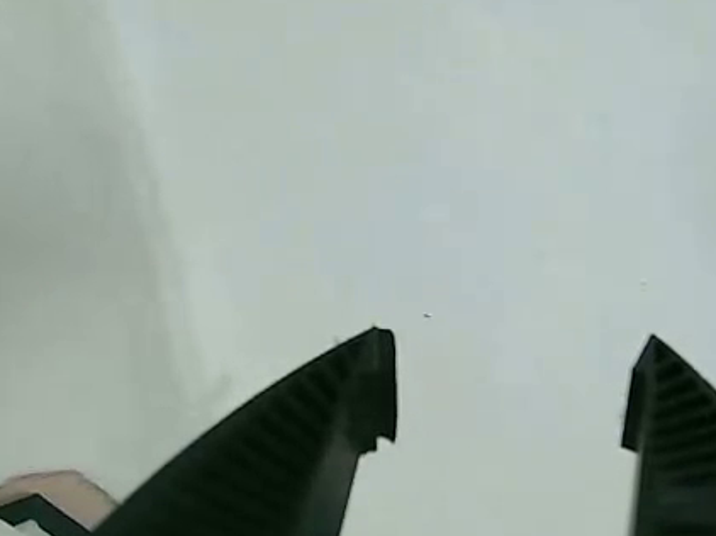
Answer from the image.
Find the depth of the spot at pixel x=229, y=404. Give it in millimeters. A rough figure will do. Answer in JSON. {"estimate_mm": 234}
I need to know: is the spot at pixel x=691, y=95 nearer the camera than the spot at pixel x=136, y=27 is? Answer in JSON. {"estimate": false}
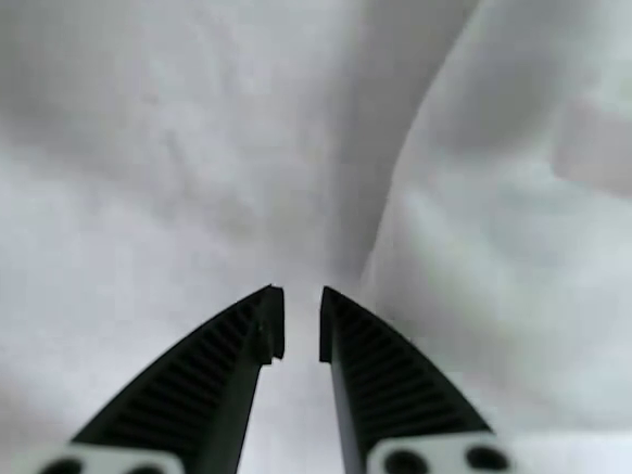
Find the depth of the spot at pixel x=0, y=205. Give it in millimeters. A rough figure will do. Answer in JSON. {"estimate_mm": 133}
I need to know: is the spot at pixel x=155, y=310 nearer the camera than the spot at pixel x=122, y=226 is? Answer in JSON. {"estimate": false}
